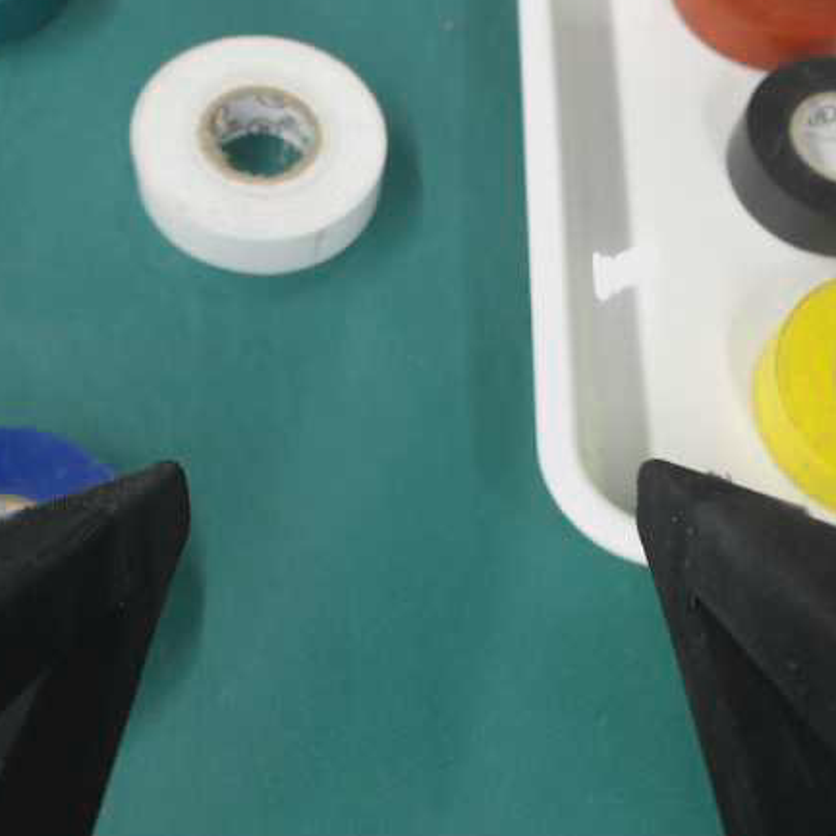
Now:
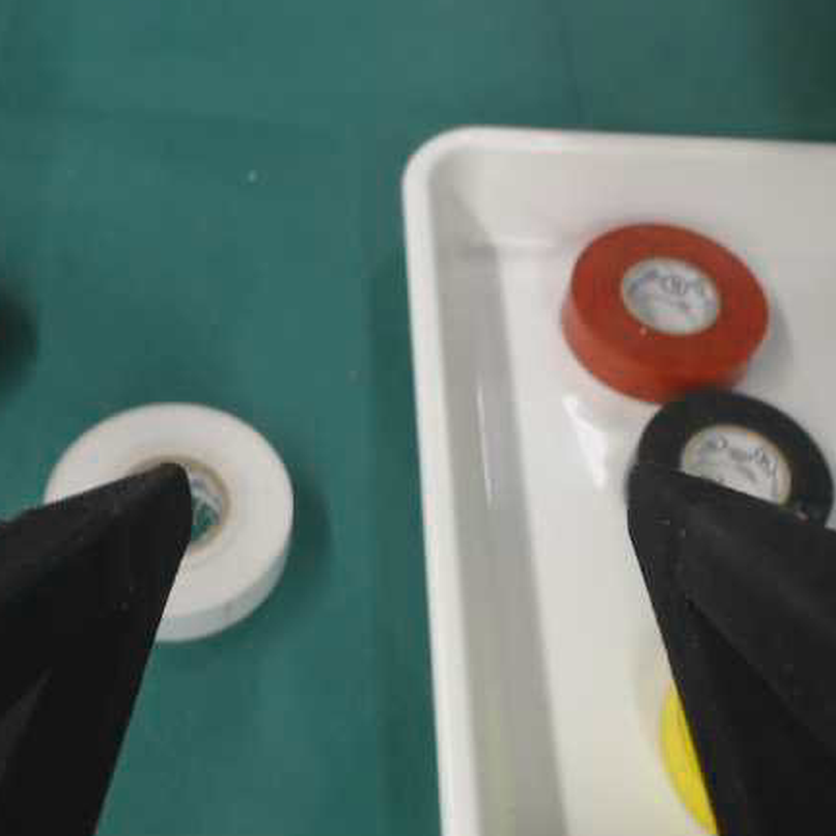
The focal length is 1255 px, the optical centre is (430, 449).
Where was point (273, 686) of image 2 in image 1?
[363, 321]
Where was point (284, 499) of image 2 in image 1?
[378, 131]
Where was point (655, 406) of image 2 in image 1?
[763, 70]
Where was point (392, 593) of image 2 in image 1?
[485, 240]
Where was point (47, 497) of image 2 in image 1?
[134, 118]
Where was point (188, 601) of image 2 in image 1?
[279, 227]
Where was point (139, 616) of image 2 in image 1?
on the gripper
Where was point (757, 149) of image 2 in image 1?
out of view
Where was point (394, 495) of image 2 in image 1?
[489, 145]
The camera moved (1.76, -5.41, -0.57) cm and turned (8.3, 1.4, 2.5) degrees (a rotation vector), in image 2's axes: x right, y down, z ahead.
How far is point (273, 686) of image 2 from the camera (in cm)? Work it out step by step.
Same point in image 1: (363, 321)
Lens distortion: small
With the camera's turn undone = (363, 321) rotated by (-8.3, -1.4, -2.5) degrees = (331, 507)
Parallax in y = 507 - 686 = -179 px
Pixels from centre = 507 - 449 = 58 px
Depth = (focal length × move down - pixels from centre × move ahead) / parallax = (1255 × (-5.41) - 58 × (-0.57)) / (-179) = (-6789.55 - (-33.06)) / (-179) = -6756.49 / (-179) = 37.7 cm
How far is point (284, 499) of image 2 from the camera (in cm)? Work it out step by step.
Same point in image 1: (378, 131)
Lens distortion: small
With the camera's turn undone = (378, 131) rotated by (-8.3, -1.4, -2.5) degrees = (339, 322)
Parallax in y = 322 - 499 = -177 px
Pixels from centre = 322 - 449 = -127 px
Depth = (focal length × move down - pixels from centre × move ahead) / parallax = (1255 × (-5.41) - (-127) × (-0.57)) / (-177) = (-6789.55 - 72.39) / (-177) = -6861.94 / (-177) = 38.8 cm
